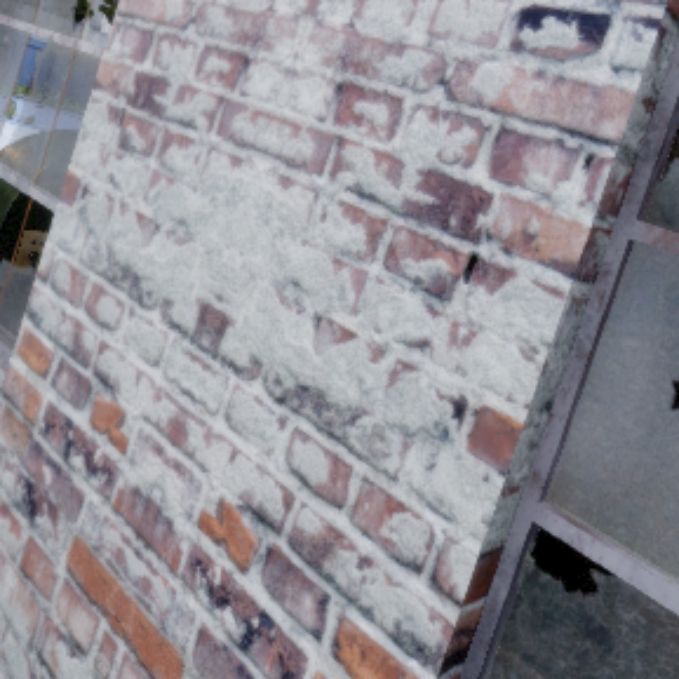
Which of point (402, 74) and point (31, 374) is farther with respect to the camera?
point (31, 374)

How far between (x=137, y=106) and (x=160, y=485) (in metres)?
1.50

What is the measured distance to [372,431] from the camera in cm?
223

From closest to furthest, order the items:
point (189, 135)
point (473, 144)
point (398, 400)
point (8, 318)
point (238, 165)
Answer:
point (473, 144)
point (398, 400)
point (238, 165)
point (189, 135)
point (8, 318)

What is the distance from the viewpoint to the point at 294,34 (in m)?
2.53

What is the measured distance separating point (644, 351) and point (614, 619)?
1.95 m

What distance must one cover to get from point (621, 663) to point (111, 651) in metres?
3.24

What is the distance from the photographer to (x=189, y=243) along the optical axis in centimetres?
290

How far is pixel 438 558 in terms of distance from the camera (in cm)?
206

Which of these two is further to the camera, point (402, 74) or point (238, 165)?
point (238, 165)

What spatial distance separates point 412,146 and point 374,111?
0.67 ft

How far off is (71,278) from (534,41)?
2.34m

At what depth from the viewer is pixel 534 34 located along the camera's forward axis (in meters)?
1.85

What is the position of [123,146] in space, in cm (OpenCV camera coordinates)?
(-87, -82, 325)

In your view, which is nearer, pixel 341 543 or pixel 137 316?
pixel 341 543

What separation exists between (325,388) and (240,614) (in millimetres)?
767

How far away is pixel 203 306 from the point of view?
2.81 metres

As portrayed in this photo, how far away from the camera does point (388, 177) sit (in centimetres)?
221

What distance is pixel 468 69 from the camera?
2006mm

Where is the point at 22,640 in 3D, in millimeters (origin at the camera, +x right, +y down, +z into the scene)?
(-1204, 1149, 3530)

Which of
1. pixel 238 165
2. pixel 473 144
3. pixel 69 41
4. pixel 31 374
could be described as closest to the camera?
pixel 473 144

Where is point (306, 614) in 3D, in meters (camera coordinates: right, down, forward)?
(-0.07, 0.77, 2.39)

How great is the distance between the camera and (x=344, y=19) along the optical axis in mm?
2366
